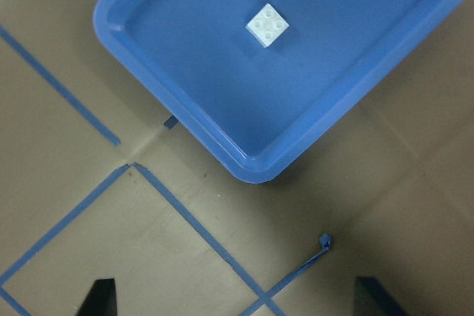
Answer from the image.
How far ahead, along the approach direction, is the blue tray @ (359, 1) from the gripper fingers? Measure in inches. 11.7
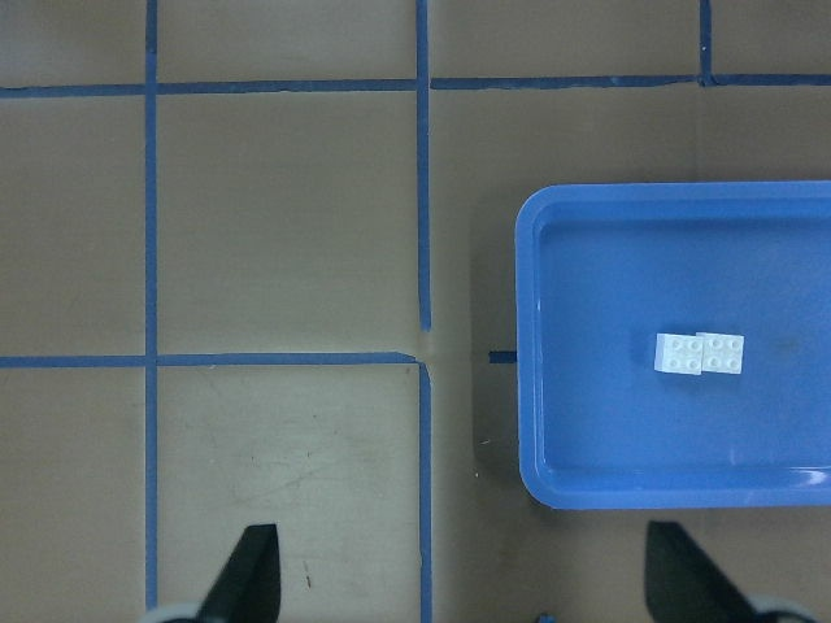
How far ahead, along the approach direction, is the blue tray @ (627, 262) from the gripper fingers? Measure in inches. 14.7
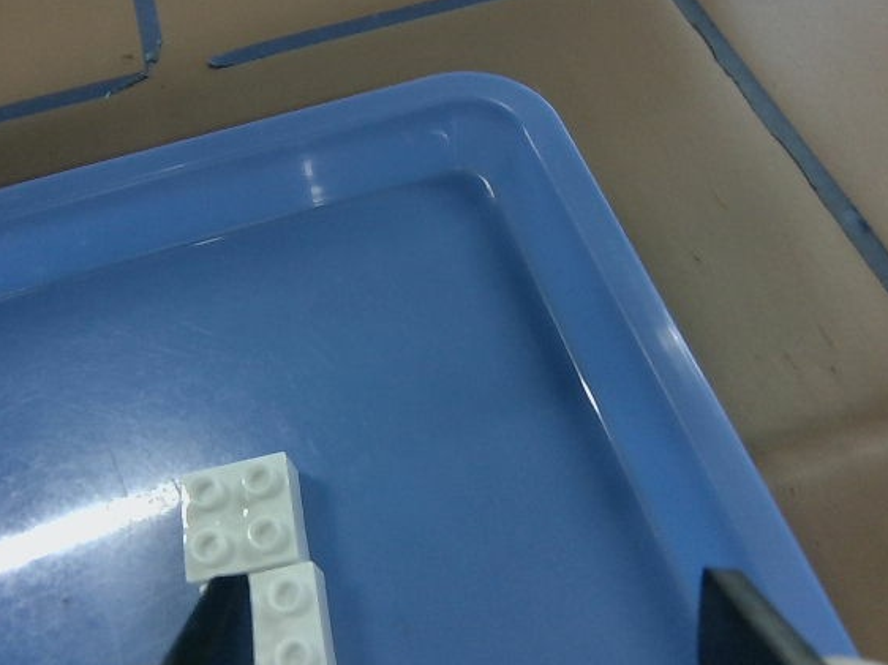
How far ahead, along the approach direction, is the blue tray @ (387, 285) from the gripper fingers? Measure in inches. 4.6
